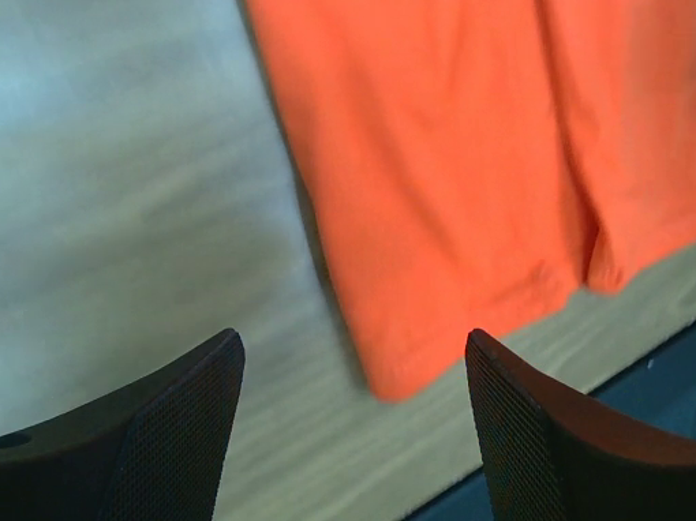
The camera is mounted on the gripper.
Find the depth of the orange t-shirt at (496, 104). [inches] Don't use digits.

Nine inches.

Estimate how far the orange t-shirt sits to the left or right of the gripper tips. [inches] Don't use digits.

Two inches to the right.

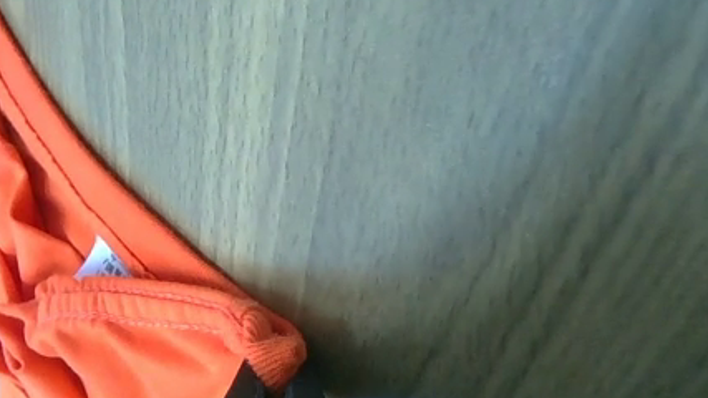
Find the depth of the orange t-shirt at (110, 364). [inches] Don't use digits.

Seven inches.

Estimate how far the orange t-shirt sits to the left or right of the gripper tips. [inches] Don't use digits.

Two inches to the left.

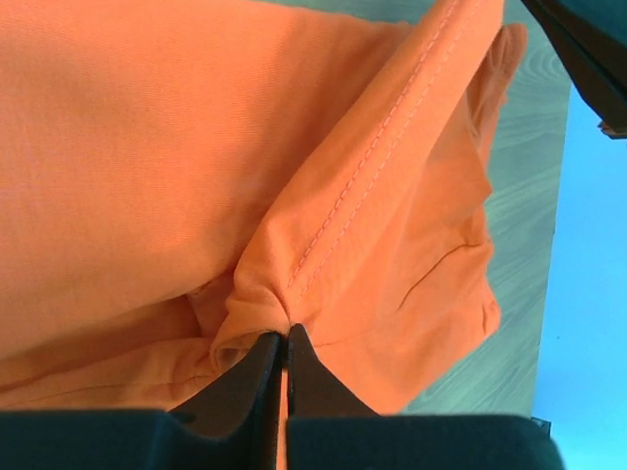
Find the depth of the orange t-shirt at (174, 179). [inches] Don't use digits.

Six inches.

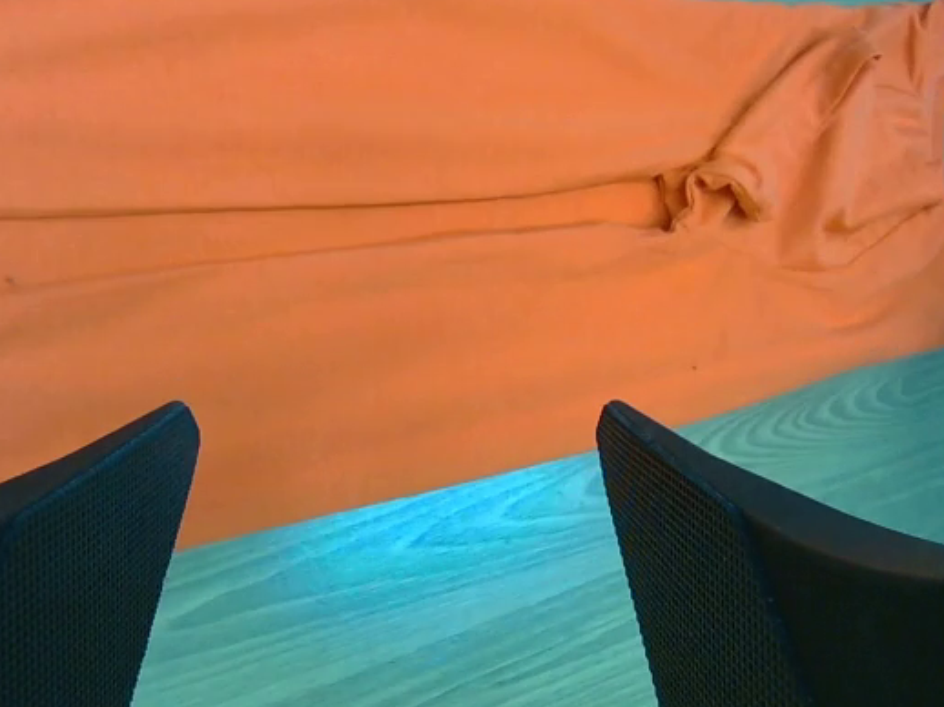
Find the depth of the orange t-shirt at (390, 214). [inches] Don't use digits.

Twelve inches.

